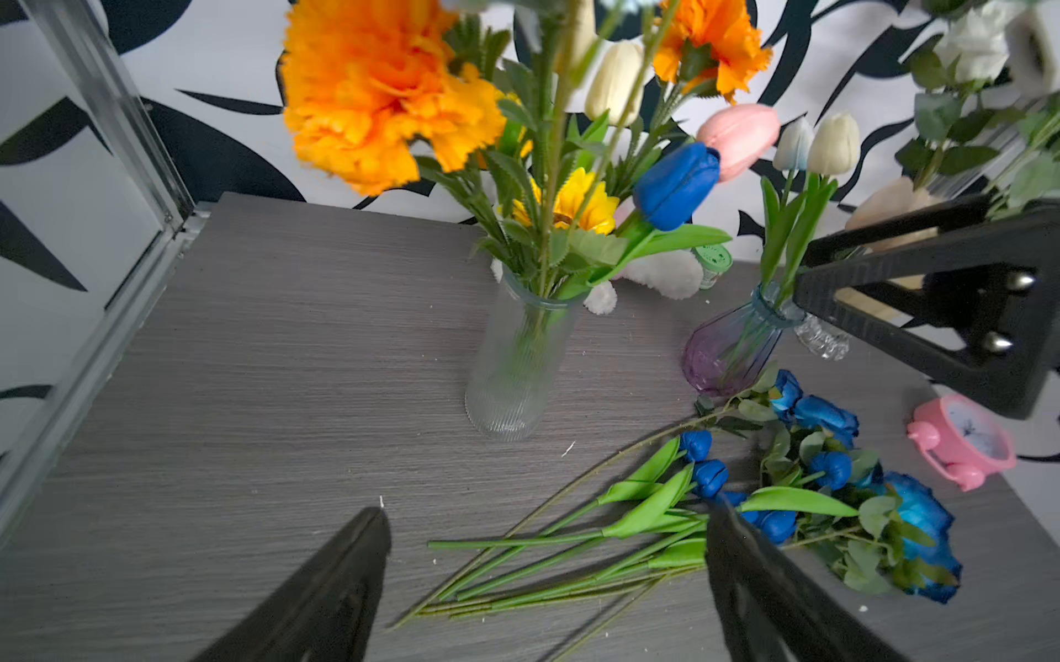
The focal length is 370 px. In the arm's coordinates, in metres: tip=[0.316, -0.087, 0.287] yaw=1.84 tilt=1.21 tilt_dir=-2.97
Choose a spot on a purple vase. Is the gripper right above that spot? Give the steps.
Purple vase: at (730, 354)
Going straight down, the gripper lands at: (456, 624)
Gap right in the picture ≈ 0.278 m
Gap up in the picture ≈ 0.236 m
Picture right, in the arm's axes = (cos(yaw), sin(yaw)) = (cos(1.84), sin(1.84)) = (-0.266, 0.964)
Picture up, in the arm's axes = (-sin(yaw), cos(yaw)) = (-0.964, -0.266)
Move = gap right × picture right + gap up × picture up = 0.278 × (-0.266, 0.964) + 0.236 × (-0.964, -0.266) = (-0.301, 0.205) m
Goal = tip + move = (0.316, -0.087) + (-0.301, 0.205) = (0.015, 0.118) m
Distance to move = √((-0.301)² + 0.205²) = 0.364 m
Lined up (within 0.02 m)? 0.364 ≥ 0.02, so no
